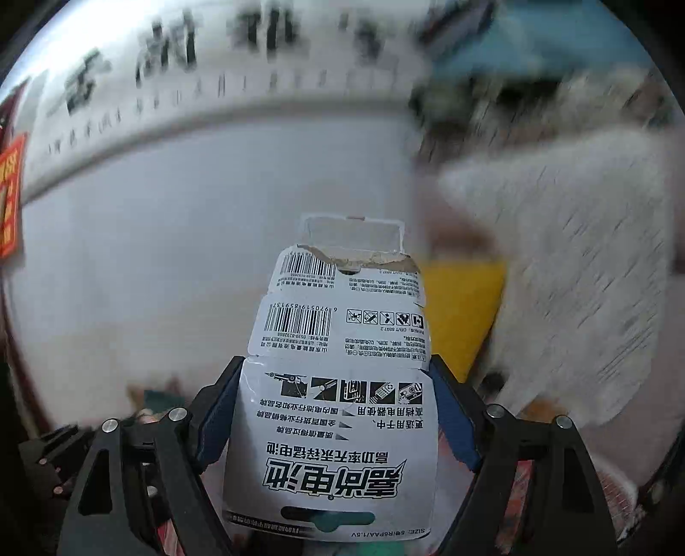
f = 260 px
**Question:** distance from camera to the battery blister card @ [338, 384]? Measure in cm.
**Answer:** The camera is 9.5 cm from the battery blister card @ [338, 384].

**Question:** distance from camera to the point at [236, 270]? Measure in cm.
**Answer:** The camera is 68.8 cm from the point at [236, 270].

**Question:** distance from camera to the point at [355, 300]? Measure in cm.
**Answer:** The camera is 12.0 cm from the point at [355, 300].

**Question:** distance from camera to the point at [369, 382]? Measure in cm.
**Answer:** The camera is 9.5 cm from the point at [369, 382].

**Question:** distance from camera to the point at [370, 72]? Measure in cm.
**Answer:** The camera is 75.0 cm from the point at [370, 72].

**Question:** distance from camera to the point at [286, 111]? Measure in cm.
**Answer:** The camera is 68.1 cm from the point at [286, 111].

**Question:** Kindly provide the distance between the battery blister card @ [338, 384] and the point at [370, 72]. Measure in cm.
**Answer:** About 110.0 cm.

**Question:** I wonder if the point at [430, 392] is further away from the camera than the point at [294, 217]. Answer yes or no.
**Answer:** no

